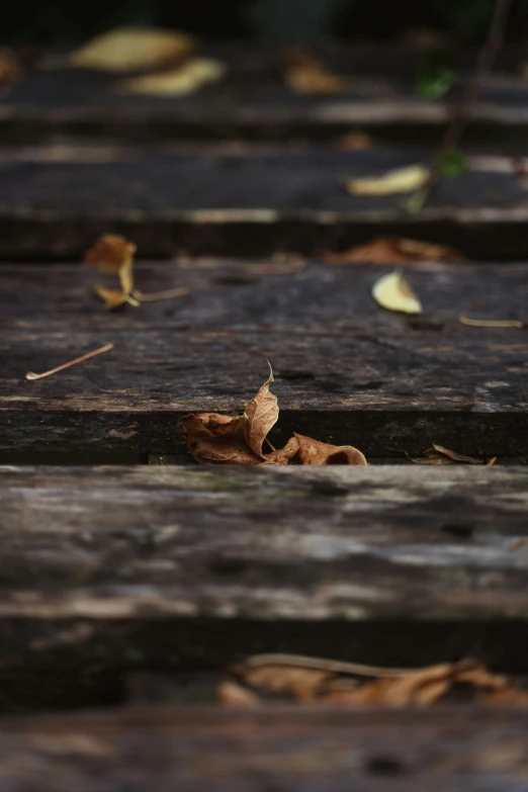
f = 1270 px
Depth-wise, of the thin stick on wood located at x=325, y=665 and the leaf fragment located at x=393, y=252, the nearer is the thin stick on wood.
From where the picture was taken, the green leaf in background located at x=435, y=75 is about 1008 millimetres away.
From the viewpoint of this photo, the point at x=347, y=217 is 853 millimetres away.
In terms of distance to the camera, between the point at x=398, y=681 and the point at x=354, y=380 the larger belongs to the point at x=354, y=380.
The 3D distance between the thin stick on wood located at x=325, y=665 and the curled dry leaf located at x=422, y=685 comes to 39 millimetres.
The camera sees the curled dry leaf located at x=422, y=685 at a depth of 492 millimetres.
Relative to the camera, the point at x=421, y=641 sits at a depth of 497 millimetres.
The distance from the leaf fragment located at x=393, y=252 to the green leaf in background located at x=435, y=75 is 228 millimetres.
